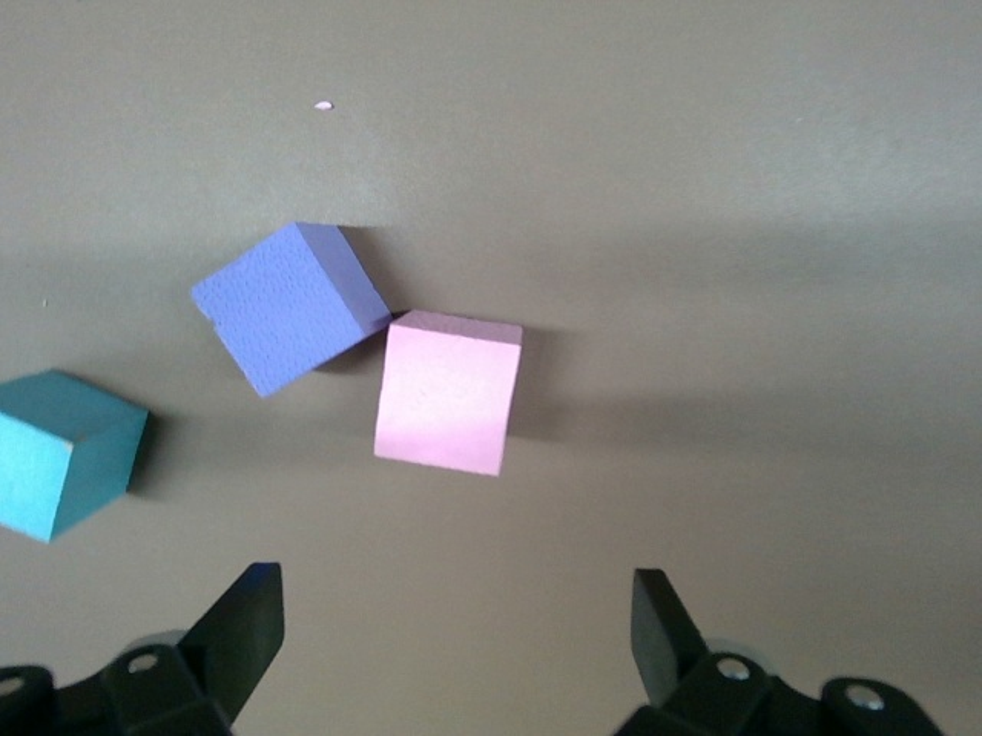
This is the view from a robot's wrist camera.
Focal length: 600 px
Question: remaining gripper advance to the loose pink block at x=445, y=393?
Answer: 11.1 centimeters

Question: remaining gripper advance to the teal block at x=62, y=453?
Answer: 12.8 centimeters

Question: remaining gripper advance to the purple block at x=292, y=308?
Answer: 10.9 centimeters

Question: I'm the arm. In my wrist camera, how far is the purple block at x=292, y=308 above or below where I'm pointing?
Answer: up 8.2 centimeters

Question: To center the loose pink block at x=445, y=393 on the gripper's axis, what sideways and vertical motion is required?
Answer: left 1.3 centimeters, up 4.4 centimeters

